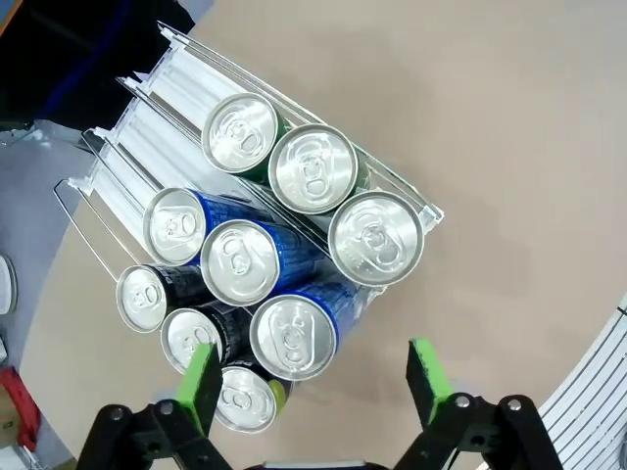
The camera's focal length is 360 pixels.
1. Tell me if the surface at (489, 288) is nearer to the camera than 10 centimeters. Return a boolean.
False
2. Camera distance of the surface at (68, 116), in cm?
51.6 centimeters.
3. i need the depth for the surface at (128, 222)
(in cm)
38.5 centimeters.
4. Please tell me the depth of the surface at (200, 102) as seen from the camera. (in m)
0.365 meters.
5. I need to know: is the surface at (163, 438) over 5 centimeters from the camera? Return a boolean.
True
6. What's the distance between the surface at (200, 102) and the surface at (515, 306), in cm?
39.6 centimeters.
